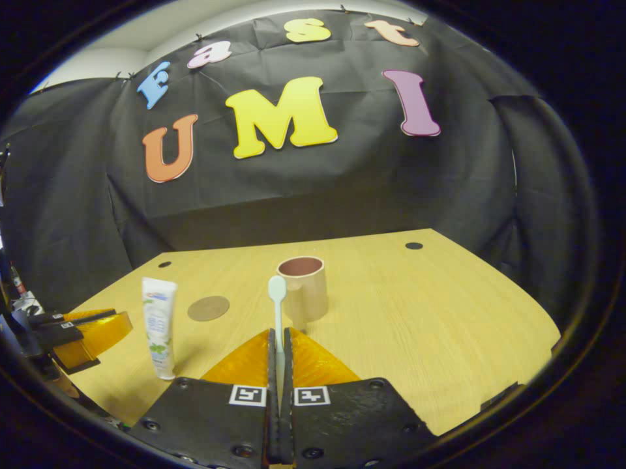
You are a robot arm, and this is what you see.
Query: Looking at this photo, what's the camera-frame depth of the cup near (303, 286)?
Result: About 29.2 centimetres from the camera.
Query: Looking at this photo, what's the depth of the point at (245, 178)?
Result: About 63.4 centimetres from the camera.
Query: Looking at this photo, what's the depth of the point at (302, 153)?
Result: About 60.0 centimetres from the camera.
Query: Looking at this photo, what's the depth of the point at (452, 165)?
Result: About 56.9 centimetres from the camera.
